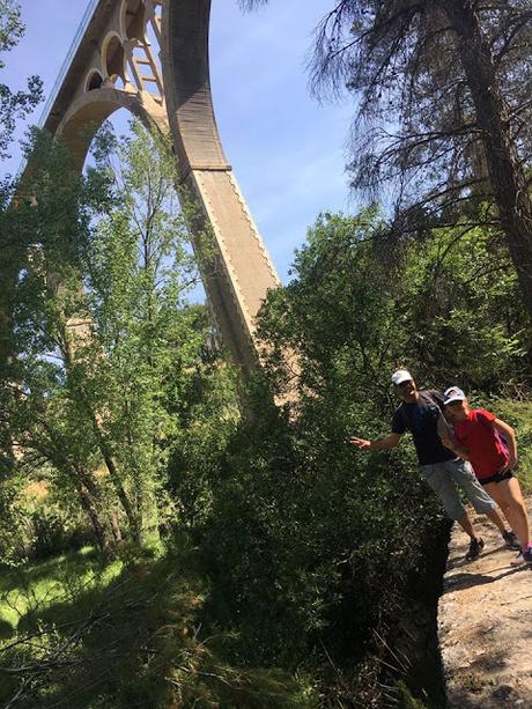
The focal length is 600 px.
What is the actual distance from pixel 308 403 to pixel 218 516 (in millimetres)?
1725

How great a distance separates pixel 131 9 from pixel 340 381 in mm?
19748

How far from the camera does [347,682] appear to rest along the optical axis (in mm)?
5551

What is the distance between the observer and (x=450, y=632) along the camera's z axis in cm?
369

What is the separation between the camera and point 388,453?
6266 millimetres

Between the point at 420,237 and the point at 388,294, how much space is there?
1.34 meters

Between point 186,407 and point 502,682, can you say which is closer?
point 502,682

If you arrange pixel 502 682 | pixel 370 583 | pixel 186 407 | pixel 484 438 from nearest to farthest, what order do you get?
pixel 502 682
pixel 484 438
pixel 370 583
pixel 186 407

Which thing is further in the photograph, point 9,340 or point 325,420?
point 9,340

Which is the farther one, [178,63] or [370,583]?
[178,63]

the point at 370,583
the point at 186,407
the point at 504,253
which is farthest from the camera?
the point at 186,407

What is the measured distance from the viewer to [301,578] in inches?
225

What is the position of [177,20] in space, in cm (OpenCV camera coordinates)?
(-249, -941, 1688)

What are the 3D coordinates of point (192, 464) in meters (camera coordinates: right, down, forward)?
(-1.03, 1.54, 8.38)

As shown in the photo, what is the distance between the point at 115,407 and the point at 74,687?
593 cm

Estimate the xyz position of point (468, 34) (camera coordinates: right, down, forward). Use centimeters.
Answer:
(182, -288, 538)

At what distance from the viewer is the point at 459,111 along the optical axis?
227 inches

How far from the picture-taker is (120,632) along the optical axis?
4.86 meters

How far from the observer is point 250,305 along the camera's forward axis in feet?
49.1

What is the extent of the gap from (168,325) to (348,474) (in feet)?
19.1

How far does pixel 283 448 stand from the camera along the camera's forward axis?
714 cm

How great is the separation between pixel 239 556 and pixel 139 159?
407 inches

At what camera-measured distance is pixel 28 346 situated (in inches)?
371
